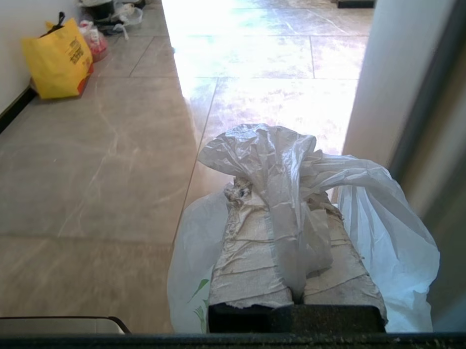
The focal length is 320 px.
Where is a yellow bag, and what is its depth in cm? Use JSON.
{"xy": [57, 52], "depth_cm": 124.1}
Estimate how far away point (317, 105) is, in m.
1.266
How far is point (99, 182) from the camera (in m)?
1.027
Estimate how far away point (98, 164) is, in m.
1.081
